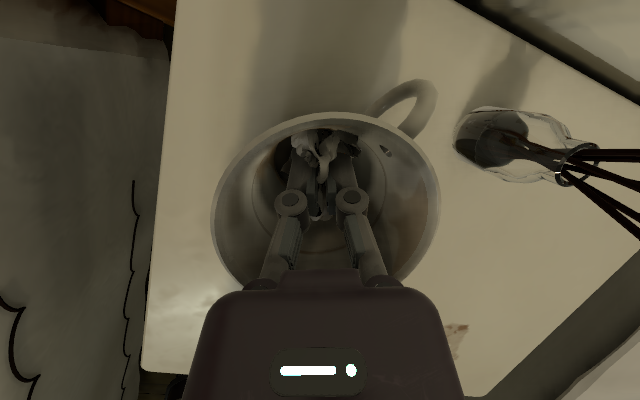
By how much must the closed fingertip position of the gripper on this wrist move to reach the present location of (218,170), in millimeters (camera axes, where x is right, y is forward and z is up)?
(-74, 59, 6)

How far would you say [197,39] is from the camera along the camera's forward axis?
5.62 inches

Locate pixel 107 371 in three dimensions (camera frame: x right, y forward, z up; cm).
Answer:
(-44.0, 51.2, -35.5)

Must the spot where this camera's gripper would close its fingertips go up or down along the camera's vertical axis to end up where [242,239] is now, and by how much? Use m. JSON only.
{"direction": "down", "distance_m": 0.032}

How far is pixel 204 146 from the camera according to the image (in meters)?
0.169

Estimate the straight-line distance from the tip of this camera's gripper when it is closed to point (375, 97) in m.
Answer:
0.082

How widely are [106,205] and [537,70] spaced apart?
493 millimetres

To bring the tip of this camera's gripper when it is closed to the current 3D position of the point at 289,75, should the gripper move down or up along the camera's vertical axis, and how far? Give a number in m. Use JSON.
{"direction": "up", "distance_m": 0.064}

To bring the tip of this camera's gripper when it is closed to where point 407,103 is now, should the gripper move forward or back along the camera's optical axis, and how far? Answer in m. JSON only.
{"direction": "forward", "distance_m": 0.053}

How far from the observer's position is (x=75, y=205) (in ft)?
0.942

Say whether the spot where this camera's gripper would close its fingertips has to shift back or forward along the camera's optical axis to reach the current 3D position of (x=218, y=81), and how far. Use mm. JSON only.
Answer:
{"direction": "forward", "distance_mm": 34}

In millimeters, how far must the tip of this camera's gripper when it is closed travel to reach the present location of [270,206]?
42

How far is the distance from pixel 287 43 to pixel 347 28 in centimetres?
3.7

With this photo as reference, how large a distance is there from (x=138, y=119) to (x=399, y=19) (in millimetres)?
384

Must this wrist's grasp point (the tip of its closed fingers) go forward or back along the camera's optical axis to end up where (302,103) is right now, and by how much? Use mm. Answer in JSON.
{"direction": "forward", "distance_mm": 45}

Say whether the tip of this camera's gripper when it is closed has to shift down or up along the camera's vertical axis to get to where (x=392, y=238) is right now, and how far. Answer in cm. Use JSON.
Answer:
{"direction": "down", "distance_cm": 3.3}

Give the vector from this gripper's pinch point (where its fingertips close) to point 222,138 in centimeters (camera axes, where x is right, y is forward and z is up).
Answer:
(-6.7, 4.9, 2.7)

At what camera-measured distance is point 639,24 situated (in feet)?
0.459

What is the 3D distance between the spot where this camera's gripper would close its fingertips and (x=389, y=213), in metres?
0.040

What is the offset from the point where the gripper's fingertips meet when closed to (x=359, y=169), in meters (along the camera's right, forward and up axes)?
(0.024, 0.037, 0.004)
